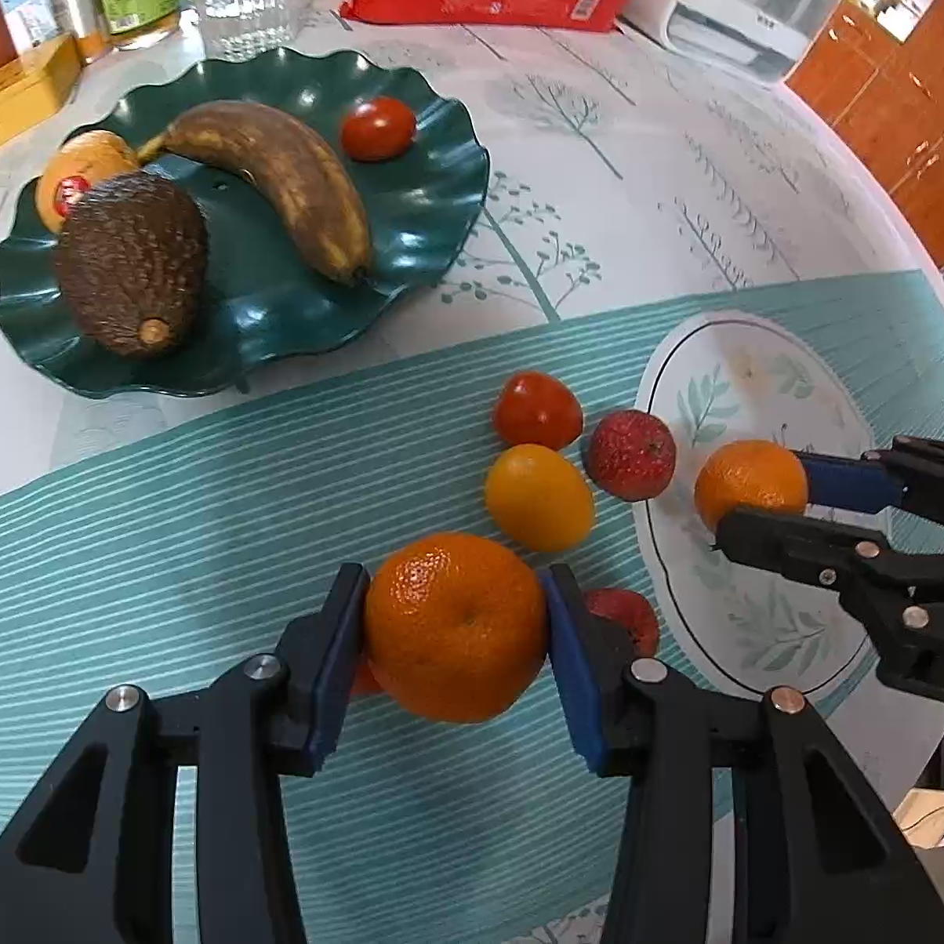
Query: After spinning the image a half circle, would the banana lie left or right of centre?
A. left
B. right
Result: B
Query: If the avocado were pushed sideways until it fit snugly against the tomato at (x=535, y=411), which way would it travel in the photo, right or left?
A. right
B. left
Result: A
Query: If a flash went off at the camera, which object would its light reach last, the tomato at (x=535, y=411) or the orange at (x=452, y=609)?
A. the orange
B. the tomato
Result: B
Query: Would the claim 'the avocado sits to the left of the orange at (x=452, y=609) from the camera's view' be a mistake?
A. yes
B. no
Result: B
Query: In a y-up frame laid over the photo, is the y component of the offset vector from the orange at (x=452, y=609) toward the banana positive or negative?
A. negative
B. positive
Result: B
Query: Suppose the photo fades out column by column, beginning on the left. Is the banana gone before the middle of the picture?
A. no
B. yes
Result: B
